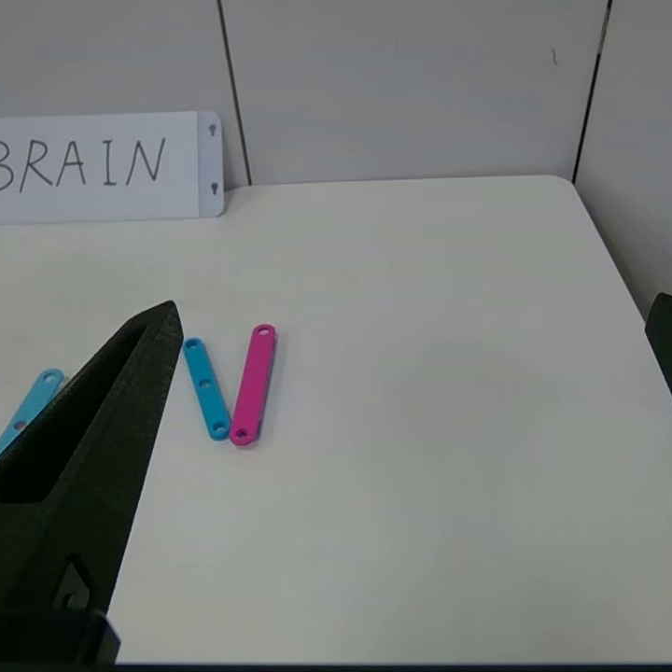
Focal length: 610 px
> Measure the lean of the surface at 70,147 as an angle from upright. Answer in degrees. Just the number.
35
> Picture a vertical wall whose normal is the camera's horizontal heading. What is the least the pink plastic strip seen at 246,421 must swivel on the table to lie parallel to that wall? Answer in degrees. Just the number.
87
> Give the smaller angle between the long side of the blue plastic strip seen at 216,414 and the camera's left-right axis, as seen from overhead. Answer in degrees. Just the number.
68
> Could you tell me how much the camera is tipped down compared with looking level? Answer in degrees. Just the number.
42
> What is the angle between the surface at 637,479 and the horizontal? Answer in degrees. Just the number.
0
